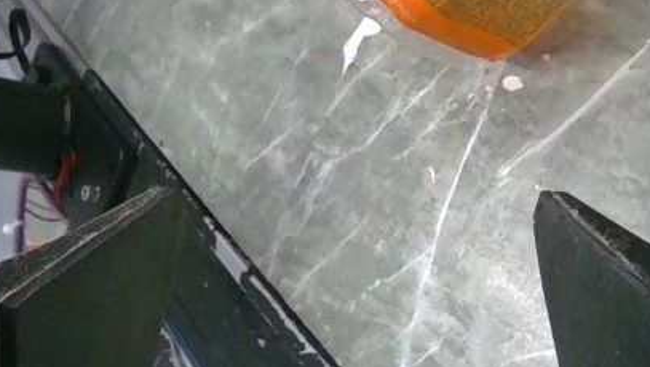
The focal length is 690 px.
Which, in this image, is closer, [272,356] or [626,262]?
[626,262]

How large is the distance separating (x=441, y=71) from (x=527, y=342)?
0.341 feet

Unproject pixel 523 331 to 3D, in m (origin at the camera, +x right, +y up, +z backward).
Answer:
(0.065, -0.048, -0.227)

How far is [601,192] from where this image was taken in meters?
0.210

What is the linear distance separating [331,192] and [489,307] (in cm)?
9.3

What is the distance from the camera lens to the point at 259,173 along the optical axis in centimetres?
34.4

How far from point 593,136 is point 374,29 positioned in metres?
0.115

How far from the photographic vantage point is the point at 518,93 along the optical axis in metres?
0.235

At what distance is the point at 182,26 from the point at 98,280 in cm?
32.7

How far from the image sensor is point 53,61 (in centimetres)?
53.5

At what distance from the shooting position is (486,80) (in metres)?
0.246

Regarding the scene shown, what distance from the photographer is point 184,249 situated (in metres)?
0.387

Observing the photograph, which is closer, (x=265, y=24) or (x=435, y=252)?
(x=435, y=252)

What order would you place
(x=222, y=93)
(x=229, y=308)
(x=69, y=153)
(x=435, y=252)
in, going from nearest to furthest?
(x=435, y=252)
(x=229, y=308)
(x=222, y=93)
(x=69, y=153)

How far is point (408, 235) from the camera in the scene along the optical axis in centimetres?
26.8

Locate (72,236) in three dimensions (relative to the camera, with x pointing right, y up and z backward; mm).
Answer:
(-41, -8, -118)

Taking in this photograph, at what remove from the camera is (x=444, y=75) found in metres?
0.261

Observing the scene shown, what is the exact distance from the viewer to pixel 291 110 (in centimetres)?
33.1

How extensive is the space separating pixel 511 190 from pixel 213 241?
0.181m

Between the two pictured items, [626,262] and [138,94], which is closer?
[626,262]

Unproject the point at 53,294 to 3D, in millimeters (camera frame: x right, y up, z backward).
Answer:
(-37, -15, -99)

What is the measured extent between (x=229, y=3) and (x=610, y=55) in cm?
23.2

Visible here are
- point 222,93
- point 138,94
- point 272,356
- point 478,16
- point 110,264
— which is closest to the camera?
point 110,264
